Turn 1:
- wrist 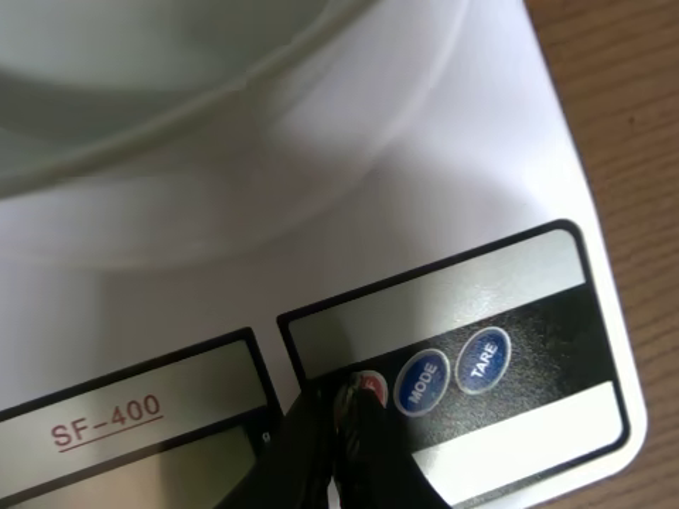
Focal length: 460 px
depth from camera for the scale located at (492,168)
9.7 cm.

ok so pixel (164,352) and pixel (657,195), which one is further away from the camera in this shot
Pixel (657,195).

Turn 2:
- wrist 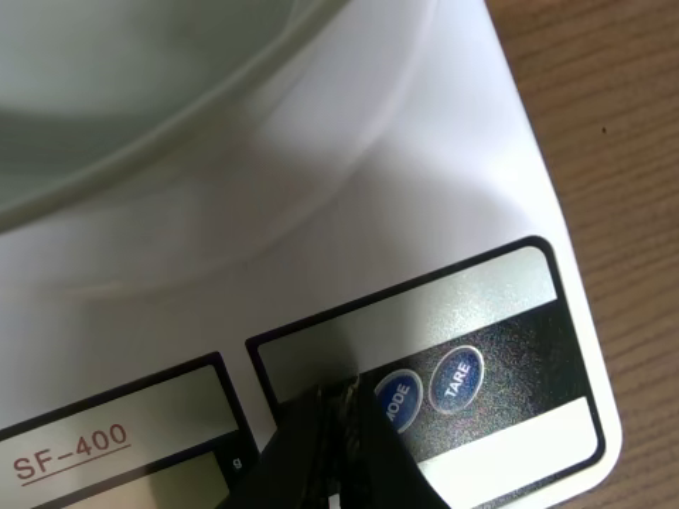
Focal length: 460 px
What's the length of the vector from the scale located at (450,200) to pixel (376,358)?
3.7 cm.

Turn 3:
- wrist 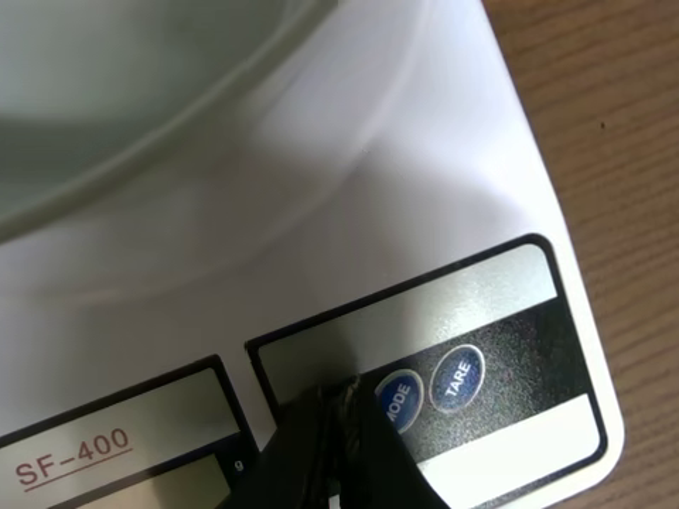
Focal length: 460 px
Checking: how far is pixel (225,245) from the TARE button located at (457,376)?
5.6 cm.

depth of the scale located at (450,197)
9.6 cm.

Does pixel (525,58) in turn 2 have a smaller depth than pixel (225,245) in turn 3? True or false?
False.

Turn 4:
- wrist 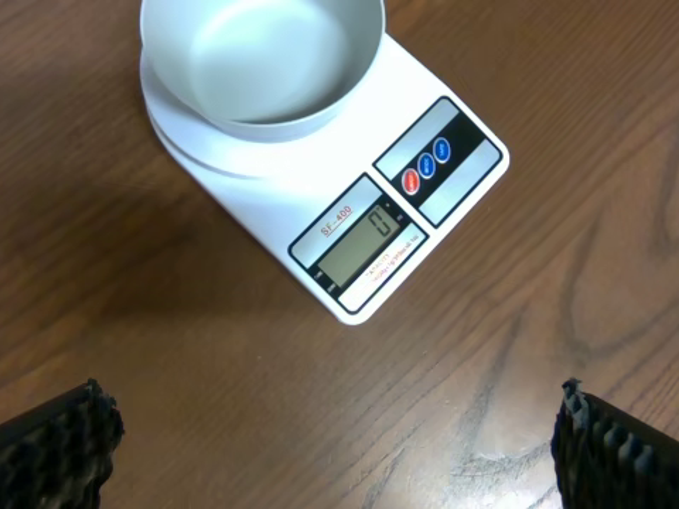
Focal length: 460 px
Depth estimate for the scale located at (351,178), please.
27.4 cm.

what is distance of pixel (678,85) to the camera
32.3 cm.

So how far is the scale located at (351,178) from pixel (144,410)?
18.1 cm.

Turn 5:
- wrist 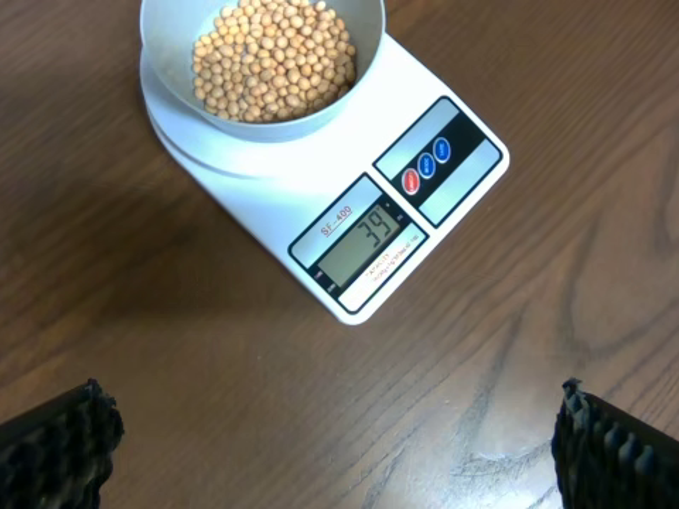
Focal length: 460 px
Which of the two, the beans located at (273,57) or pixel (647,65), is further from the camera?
Pixel (647,65).

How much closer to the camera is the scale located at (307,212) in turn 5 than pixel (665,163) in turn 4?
4.3 cm.

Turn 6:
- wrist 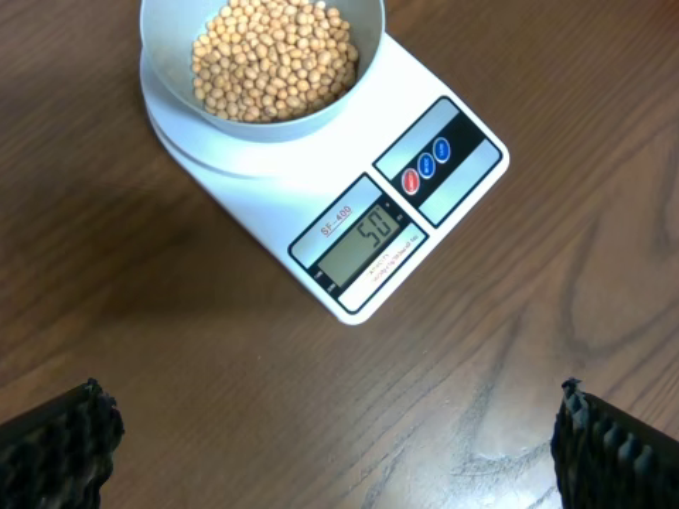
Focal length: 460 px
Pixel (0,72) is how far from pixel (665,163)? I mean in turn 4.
45.0 cm.

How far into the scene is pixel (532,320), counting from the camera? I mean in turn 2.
10.0 cm.

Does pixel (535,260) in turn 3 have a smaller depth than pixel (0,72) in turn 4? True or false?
True.

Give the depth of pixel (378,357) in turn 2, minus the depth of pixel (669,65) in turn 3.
-2.7 cm.

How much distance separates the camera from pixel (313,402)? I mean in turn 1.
8.8 cm.

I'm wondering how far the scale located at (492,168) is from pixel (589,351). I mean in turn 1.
4.7 cm.

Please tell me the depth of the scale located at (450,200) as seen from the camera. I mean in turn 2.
9.6 cm.

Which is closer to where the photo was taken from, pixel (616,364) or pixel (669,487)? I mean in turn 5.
Pixel (669,487).

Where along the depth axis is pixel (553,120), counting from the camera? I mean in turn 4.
31.3 cm.

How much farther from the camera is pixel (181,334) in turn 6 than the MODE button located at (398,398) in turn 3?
17.5 cm.

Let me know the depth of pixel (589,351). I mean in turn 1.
10.2 cm.

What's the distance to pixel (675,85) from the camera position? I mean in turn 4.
32.3 cm.

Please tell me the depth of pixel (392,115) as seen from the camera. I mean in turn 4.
28.3 cm.

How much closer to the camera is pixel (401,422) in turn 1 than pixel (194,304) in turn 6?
17.6 cm.

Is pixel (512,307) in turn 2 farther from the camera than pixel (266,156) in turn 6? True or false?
False.

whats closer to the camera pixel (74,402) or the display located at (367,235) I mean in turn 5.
Pixel (74,402).

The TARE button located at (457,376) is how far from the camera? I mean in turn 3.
9.9 cm.

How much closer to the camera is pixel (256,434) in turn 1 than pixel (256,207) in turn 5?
16.9 cm.

